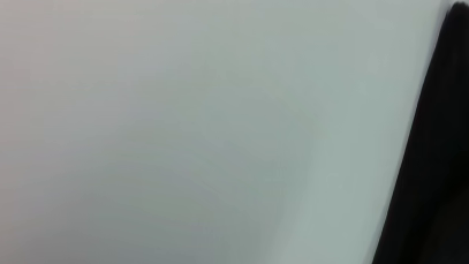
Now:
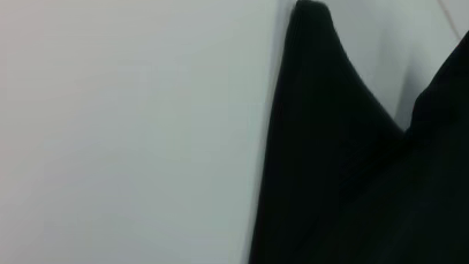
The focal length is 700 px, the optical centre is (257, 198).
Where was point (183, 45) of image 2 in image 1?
[386, 9]
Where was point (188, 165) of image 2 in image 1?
[372, 102]
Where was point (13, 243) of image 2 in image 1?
[284, 113]
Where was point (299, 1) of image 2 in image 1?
[456, 4]
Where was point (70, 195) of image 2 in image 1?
[314, 93]
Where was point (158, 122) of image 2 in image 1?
[363, 62]
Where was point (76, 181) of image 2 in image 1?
[319, 84]
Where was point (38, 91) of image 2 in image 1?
[313, 9]
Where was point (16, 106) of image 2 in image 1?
[302, 15]
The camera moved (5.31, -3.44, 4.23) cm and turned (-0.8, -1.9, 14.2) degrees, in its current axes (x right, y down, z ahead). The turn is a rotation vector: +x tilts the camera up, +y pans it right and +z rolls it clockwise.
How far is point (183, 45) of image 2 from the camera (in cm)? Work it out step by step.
Same point in image 1: (386, 9)
Lens distortion: small
With the camera's turn undone = (386, 9) rotated by (0.8, 1.9, -14.2) degrees = (358, -32)
Parallax in x = 358 - 183 = 175 px
Pixels from centre = 358 - 257 = 101 px
Depth = (focal length · move right - pixels from centre · move ahead) / parallax = (700 · 5.31 - 101 · 4.23) / 175 = (3717 - 427.23) / 175 = 3289.77 / 175 = 18.8 cm
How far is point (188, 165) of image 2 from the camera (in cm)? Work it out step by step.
Same point in image 1: (372, 102)
Lens distortion: small
With the camera's turn undone = (372, 102) rotated by (0.8, 1.9, -14.2) degrees = (367, 63)
Parallax in x = 367 - 188 = 179 px
Pixels from centre = 367 - 257 = 110 px
Depth = (focal length · move right - pixels from centre · move ahead) / parallax = (700 · 5.31 - 110 · 4.23) / 179 = (3717 - 465.3) / 179 = 3251.7 / 179 = 18.2 cm
